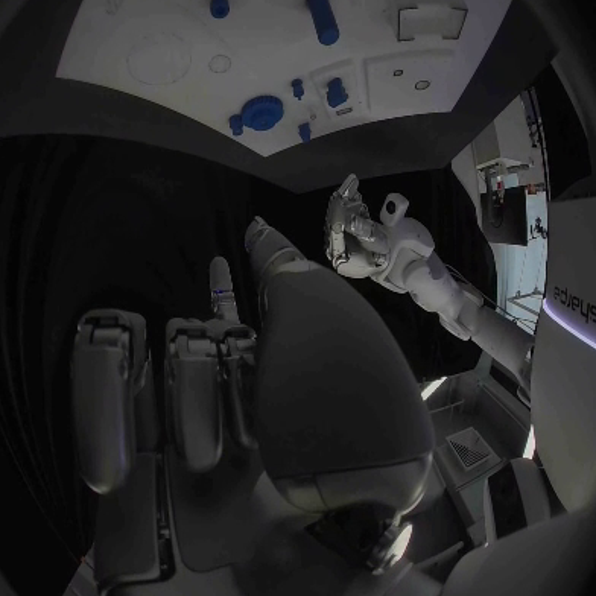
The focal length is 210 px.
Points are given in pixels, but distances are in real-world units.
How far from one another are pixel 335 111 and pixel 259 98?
12.4 cm

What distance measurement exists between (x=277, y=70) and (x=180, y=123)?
153 mm

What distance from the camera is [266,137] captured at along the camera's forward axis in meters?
0.334

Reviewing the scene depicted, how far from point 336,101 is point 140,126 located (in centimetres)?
26.2

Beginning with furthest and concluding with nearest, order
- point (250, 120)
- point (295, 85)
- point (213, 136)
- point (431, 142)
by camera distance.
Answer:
point (431, 142), point (213, 136), point (250, 120), point (295, 85)

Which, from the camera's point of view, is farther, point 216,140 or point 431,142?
point 431,142

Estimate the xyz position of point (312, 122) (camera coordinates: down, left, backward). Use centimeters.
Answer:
(-24.5, -3.2, -30.7)

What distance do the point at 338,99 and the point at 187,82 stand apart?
0.174 m

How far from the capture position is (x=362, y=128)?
0.349 meters

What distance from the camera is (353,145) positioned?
1.415 ft

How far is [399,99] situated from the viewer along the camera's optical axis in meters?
0.242

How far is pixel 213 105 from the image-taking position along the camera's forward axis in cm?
20.6

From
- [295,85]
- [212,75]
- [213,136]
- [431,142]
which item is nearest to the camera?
[212,75]

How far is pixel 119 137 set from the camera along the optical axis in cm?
18.0

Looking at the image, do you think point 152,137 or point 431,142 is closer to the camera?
point 152,137

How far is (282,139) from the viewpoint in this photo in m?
0.352

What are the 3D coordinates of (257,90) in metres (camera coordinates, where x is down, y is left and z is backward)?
(-0.213, 0.044, -0.204)

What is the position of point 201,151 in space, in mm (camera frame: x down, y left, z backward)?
(-233, 182, -327)

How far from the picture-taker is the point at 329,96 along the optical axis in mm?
205

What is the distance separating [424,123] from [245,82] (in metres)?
0.355

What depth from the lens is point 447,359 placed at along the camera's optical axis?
121.4cm

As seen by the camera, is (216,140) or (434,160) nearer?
(216,140)

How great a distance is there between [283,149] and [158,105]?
0.291 meters
